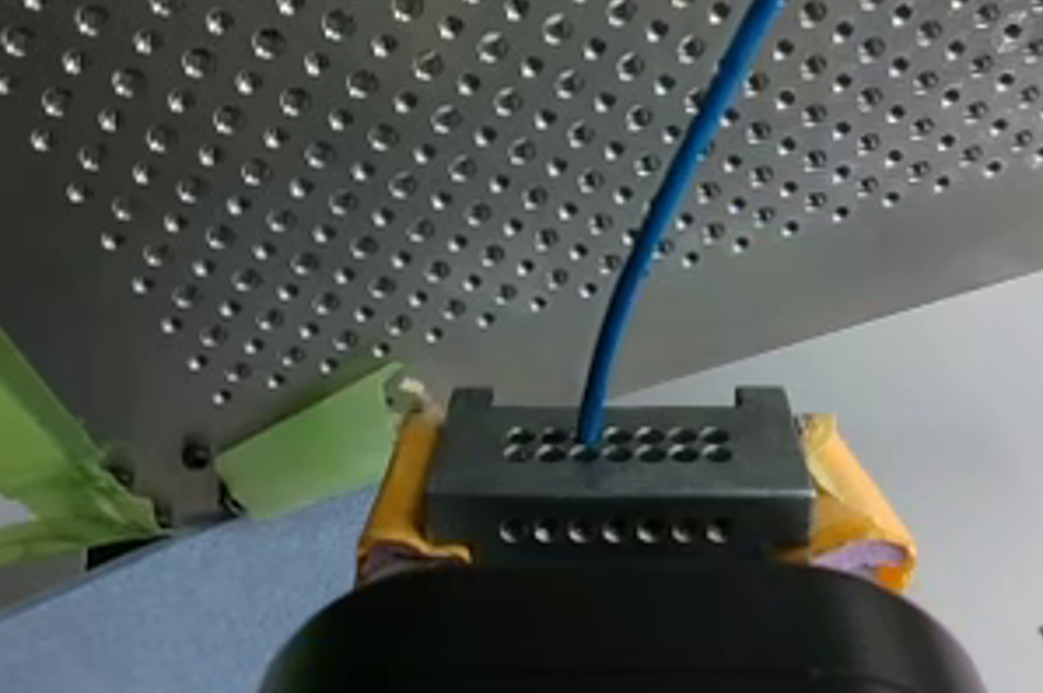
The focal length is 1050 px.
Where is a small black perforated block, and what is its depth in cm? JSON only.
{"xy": [691, 484], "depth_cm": 10.9}
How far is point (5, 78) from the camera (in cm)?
29.2
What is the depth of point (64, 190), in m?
0.316
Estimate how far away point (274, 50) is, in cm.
30.3
